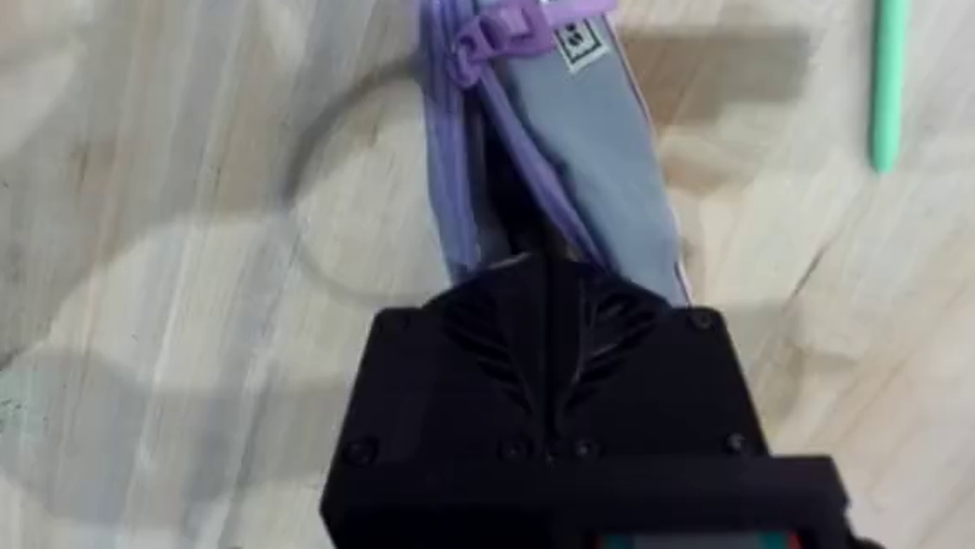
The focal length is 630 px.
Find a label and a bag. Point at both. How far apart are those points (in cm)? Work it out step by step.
Label: pixel (582, 47), depth ≈ 21.4 cm
Bag: pixel (537, 118), depth ≈ 19.5 cm
Difference in the image plane ≈ 3.2 cm
Depth difference = 21.4 − 19.5 = 1.9 cm
Straight-line distance = √(difference in the image plane² + depth difference²) = √(3.2² + 1.9²) = 3.7 cm
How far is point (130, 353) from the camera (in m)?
0.33
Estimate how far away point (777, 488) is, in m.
0.10
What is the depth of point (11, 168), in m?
0.30
